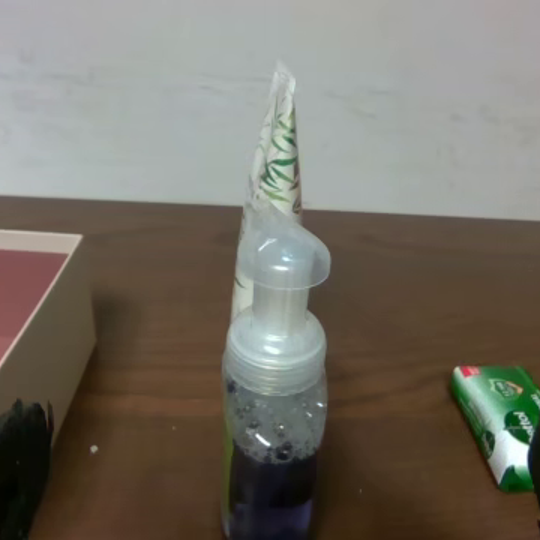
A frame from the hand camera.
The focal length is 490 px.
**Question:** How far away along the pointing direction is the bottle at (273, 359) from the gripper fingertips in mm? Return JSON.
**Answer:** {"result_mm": 81}

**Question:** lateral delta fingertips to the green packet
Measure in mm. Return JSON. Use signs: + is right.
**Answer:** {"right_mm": 137}

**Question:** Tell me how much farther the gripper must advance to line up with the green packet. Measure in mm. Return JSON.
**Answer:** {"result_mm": 181}

